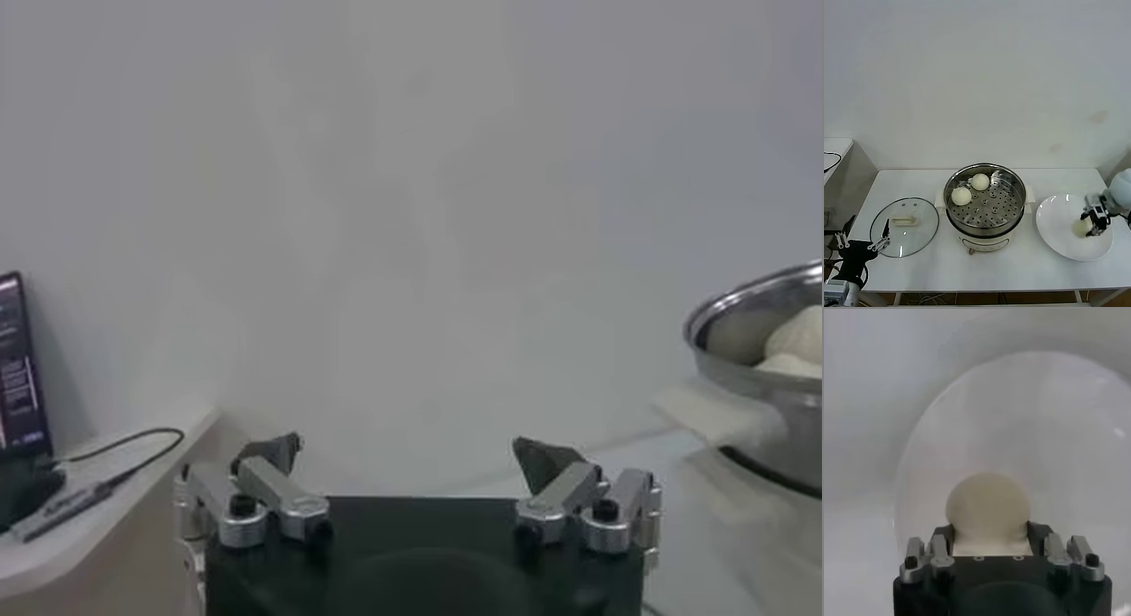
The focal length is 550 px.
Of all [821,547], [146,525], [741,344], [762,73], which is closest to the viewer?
[821,547]

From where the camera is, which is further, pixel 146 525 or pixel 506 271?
pixel 146 525

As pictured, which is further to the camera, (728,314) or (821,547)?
(728,314)

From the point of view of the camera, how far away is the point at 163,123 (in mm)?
692

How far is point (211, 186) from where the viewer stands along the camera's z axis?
27.57 inches

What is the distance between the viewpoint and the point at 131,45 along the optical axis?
68.0cm

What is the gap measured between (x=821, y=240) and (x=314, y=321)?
2.018ft

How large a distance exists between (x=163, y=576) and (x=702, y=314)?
31.09 inches

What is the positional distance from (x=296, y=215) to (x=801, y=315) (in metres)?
0.537

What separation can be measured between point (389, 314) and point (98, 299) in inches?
15.82

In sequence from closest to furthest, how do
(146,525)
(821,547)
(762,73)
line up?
(821,547)
(762,73)
(146,525)

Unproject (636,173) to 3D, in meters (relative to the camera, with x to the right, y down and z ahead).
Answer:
(0.267, -0.160, 0.663)

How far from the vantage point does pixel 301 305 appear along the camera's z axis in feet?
2.349

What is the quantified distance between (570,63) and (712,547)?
0.531 meters

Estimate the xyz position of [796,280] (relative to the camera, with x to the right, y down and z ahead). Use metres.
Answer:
(0.339, -0.024, 0.497)

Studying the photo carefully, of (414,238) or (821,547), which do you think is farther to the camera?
(414,238)

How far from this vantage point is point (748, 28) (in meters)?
0.626

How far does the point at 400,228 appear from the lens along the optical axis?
69.3 centimetres

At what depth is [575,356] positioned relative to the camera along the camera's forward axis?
70.6cm

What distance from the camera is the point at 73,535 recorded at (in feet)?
1.476

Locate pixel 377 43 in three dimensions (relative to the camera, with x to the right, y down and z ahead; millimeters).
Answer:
(-41, -319, 661)

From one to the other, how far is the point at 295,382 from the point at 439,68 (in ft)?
1.432

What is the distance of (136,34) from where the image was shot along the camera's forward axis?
67.8 centimetres
